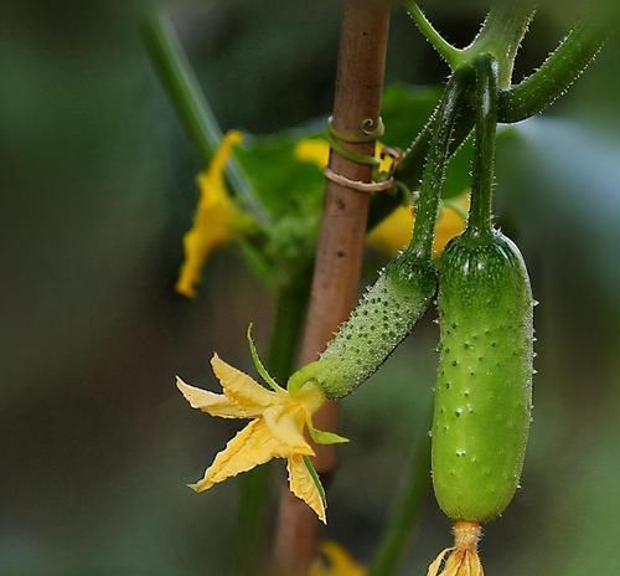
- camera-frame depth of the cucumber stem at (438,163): 13.1 inches
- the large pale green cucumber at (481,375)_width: 0.7 inches
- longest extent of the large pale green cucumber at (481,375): 2.1 inches
